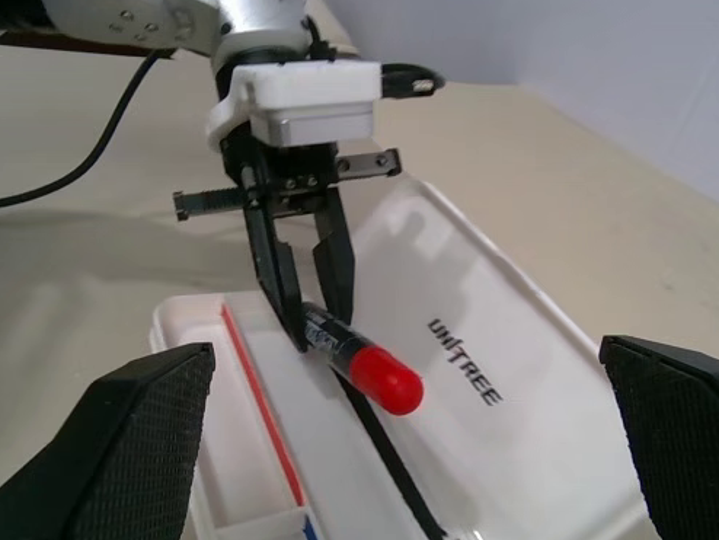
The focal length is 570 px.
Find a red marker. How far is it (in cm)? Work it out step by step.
Pixel: (374, 371)
Endpoints: (345, 376), (370, 342)
Size in the image = sqrt((370 - 345)^2 + (376 - 342)^2) = 42 px
Physical size ≈ 1.7 cm
Depth = focal length * physical size / size in the image = 570 * 1.7 / 42 = 23.1 cm
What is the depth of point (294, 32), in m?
0.252
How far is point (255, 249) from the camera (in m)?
0.263
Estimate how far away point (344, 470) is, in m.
0.254
